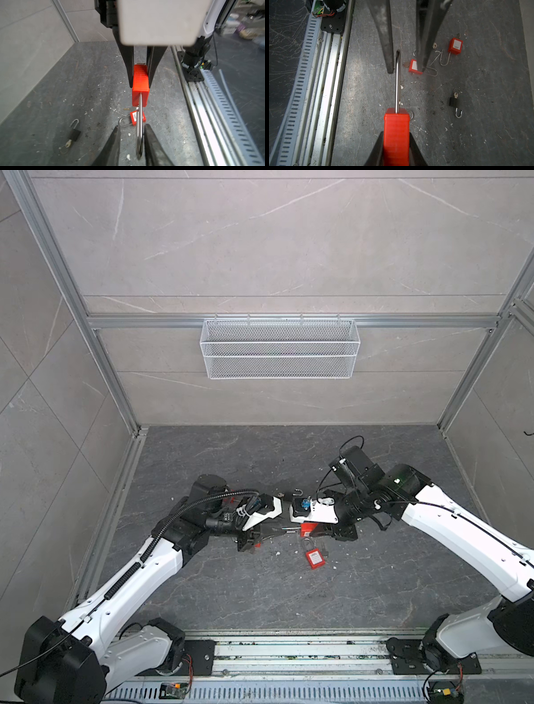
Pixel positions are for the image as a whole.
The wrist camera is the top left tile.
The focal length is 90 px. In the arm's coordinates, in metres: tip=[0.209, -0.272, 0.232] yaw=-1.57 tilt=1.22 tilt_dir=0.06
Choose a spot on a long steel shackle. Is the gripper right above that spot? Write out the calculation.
Long steel shackle: pixel (139, 129)
Where the gripper would land: (143, 157)
Error right in the image ≈ 0.009 m, ignoring height (the point only appears left of the landing spot because of the viewpoint)
Error up in the image ≈ 0.001 m
Image right, in the arm's axes = (cos(yaw), sin(yaw)) = (cos(-1.57), sin(-1.57)) = (0.001, -1.000)
Image up, in the arm's axes = (-sin(yaw), cos(yaw)) = (1.000, 0.001)
Move = error right × image right + error up × image up = 0.009 × (0.001, -1.000) + 0.001 × (1.000, 0.001) = (0.001, -0.009) m
New position = tip + move = (0.209, -0.272) + (0.001, -0.009) = (0.210, -0.281) m
Distance to move = √(0.001² + (-0.009)²) = 0.009 m
Lined up (within 0.02 m)? 0.009 < 0.02, so yes
